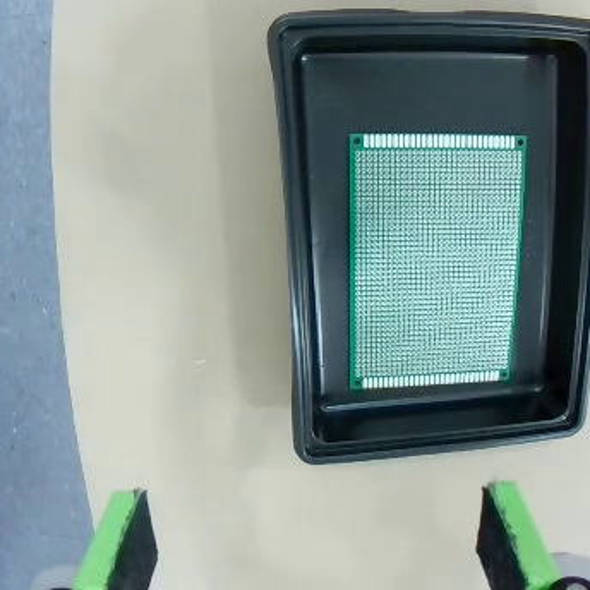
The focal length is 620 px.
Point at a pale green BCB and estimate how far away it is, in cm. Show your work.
Pixel: (436, 259)
Opposite edges: (350, 261), (520, 261)
Apparent span = 520 - 350 = 170 px
Real span: about 8.0 cm
Distance = focal length * real span / apparent span = 620 * 8.0 / 170 = 29.2 cm
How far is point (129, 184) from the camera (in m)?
0.255
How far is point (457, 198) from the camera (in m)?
0.265
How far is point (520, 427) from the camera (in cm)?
27.7
